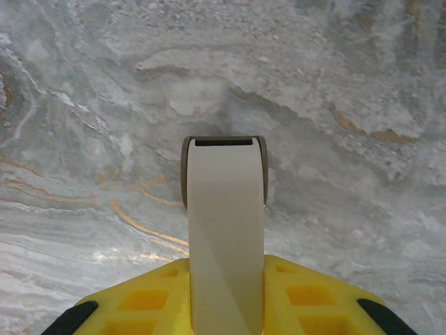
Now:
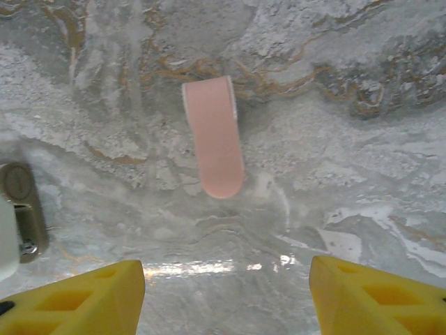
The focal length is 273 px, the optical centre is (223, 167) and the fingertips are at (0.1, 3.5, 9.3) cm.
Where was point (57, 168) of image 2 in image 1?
[279, 142]
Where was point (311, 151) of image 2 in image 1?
out of view
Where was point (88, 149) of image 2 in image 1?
[334, 115]
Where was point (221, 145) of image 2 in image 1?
out of view
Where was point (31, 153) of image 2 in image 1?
[242, 117]
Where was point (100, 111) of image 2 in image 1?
[364, 56]
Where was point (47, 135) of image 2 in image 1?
[274, 90]
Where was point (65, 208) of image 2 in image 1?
[279, 202]
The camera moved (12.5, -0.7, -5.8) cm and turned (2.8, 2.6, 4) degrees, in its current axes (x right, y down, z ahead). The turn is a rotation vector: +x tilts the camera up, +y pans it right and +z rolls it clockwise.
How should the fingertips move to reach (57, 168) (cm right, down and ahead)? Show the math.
Match in image 1: (279, 142)
Lens distortion: small
Corrected for the turn = (279, 142) rotated by (-2.8, -2.6, -4) degrees = (265, 152)
Shift in x = 265 - 57 = 208 px
Pixels from centre = 265 - 223 = 42 px
Depth = (focal length * move right - pixels from centre * move ahead) / shift = (273 * 12.5 - 42 * (-5.8)) / 208 = (3412.5 - (-243.6)) / 208 = 3656.1 / 208 = 17.6 cm
Right of the camera ~ -10.9 cm
Down from the camera ~ 0.0 cm
From the fingertips = (right, down, depth) - fingertips = (-10.9, 0.0, 17.6) - (0.1, 3.5, 9.3) = (-11.0, -3.5, 8.3) cm
Between the fingers? no
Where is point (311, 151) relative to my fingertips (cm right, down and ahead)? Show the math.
Match in image 1: out of view, so can't triangulate
Depth ~ 17.4 cm
Right of the camera = (x - centre x) * depth / focal length = (311 - 223) * 17.4 / 273 = 5.6 cm
Down from the camera = (y - centre y) * depth / focal length = (151 - 167) * 17.4 / 273 = -1.0 cm
From the fingertips = (right, down, depth) - fingertips = (5.6, -1.0, 17.4) - (0.1, 3.5, 9.3) = (5.5, -4.5, 8.1) cm
Between the fingers? no
